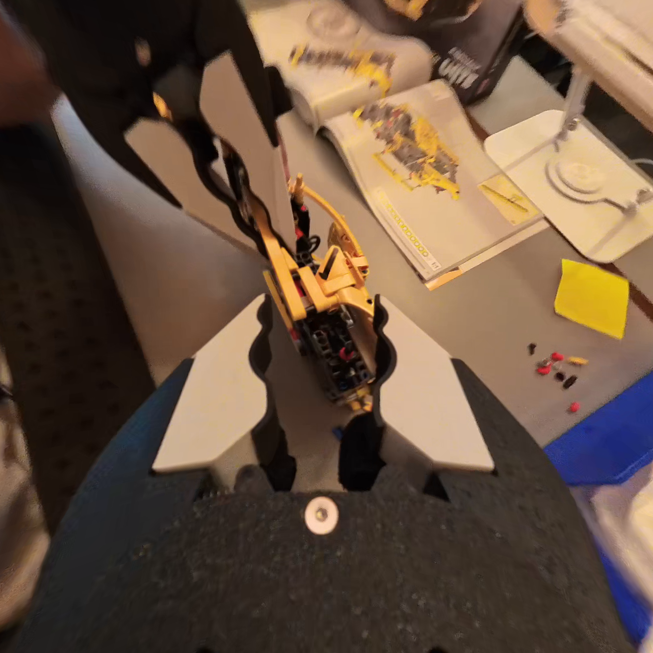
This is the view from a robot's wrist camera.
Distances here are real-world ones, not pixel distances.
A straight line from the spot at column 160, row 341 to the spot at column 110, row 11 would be 229 mm long.
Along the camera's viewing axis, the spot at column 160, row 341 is 273 mm out.
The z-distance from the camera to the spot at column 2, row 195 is 288 mm.
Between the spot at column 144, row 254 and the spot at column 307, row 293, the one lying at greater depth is the spot at column 144, row 254.
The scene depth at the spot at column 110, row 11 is 112 mm.
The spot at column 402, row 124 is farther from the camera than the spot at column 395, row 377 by 265 mm.
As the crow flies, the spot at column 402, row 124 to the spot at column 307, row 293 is 318 mm.
